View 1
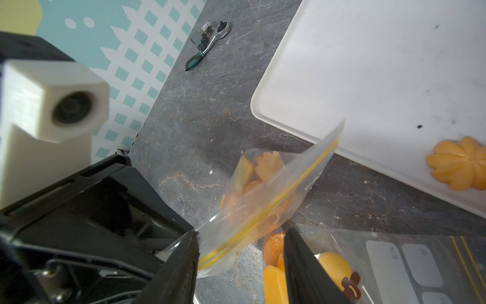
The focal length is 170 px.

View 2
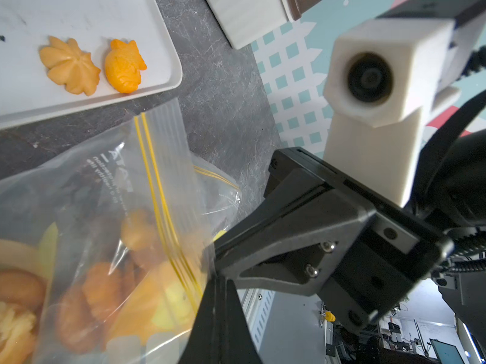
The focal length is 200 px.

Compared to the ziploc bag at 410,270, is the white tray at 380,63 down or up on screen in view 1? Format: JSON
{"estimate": "up"}
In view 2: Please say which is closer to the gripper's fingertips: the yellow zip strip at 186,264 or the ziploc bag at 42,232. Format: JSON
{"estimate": "yellow zip strip"}
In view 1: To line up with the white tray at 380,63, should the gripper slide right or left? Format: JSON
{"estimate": "right"}
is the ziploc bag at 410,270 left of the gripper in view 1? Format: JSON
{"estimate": false}
